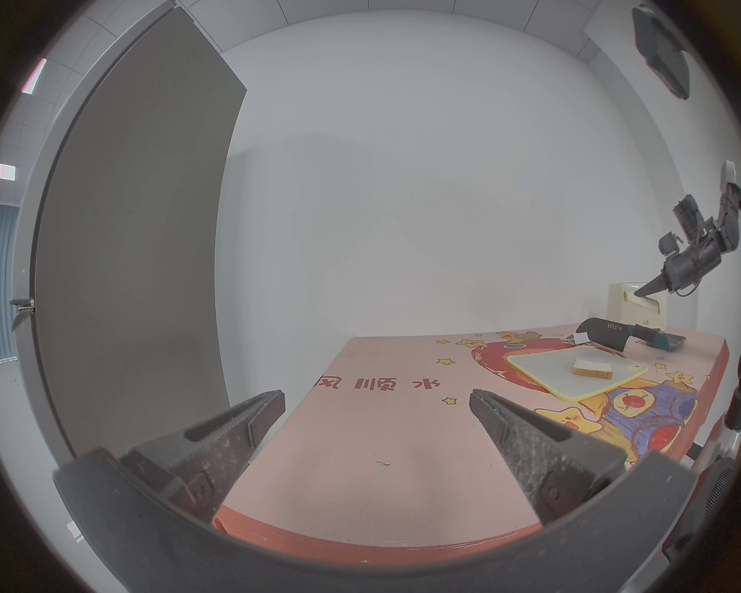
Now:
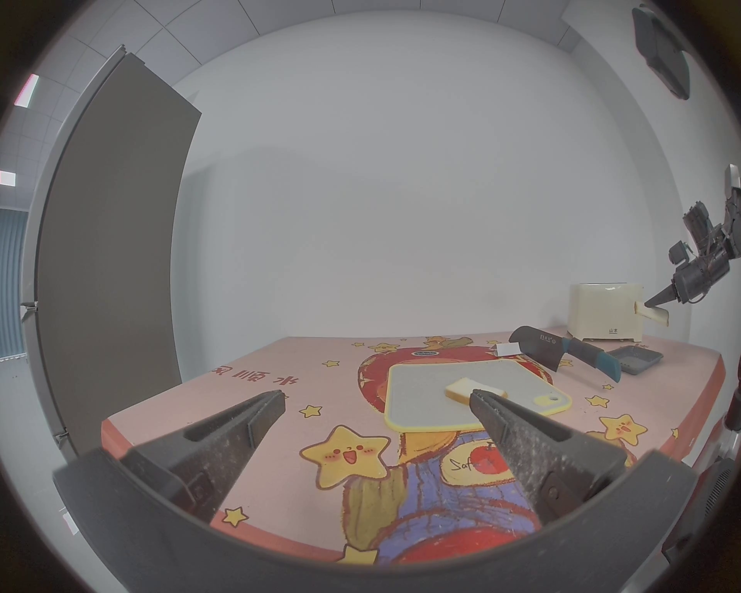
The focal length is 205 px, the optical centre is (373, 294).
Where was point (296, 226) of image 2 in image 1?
[364, 220]
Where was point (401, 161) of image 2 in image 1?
[466, 162]
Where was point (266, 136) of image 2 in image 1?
[319, 124]
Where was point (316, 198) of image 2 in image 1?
[384, 192]
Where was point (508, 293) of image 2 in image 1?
[560, 290]
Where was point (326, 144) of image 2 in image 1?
[389, 138]
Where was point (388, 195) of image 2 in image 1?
[456, 194]
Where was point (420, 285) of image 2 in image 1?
[490, 282]
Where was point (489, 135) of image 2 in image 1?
[537, 142]
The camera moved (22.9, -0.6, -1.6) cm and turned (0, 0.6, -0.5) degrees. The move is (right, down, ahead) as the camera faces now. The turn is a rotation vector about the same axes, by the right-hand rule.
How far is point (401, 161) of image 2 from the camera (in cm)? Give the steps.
Same point in image 1: (466, 162)
Lens distortion: too large to triangulate
Estimated depth ≈ 63.3 cm
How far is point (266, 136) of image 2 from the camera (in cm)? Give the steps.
Same point in image 1: (319, 124)
Lens distortion: too large to triangulate
Estimated depth ≈ 65.1 cm
